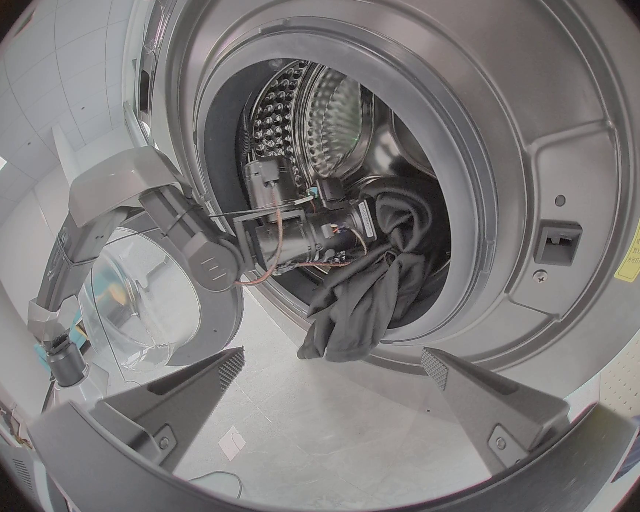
The camera depth at the point at column 278, row 142 is 43 cm.
The camera depth at the point at column 197, row 212 is 19 cm.
The camera depth at the point at column 447, row 290 is 11 cm.
The camera depth at the point at column 169, row 275 is 28 cm.
The camera depth at the point at column 288, row 89 is 34 cm.
